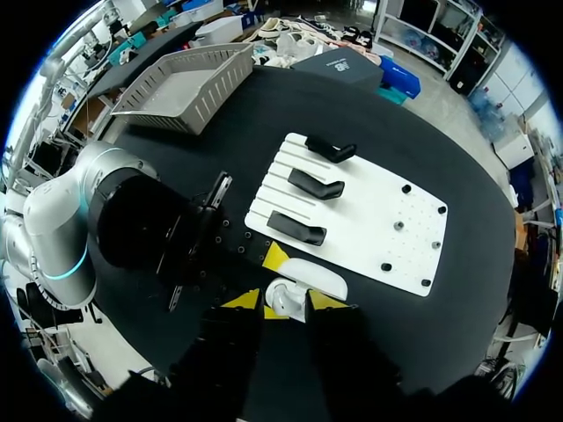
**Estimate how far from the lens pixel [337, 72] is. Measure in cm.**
46.8 cm

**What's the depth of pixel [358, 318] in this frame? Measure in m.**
0.079 m

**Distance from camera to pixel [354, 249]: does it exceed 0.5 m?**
no

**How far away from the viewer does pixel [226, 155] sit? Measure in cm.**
27.8 cm

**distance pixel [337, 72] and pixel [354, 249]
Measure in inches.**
23.8 in

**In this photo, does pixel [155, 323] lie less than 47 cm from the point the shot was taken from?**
yes

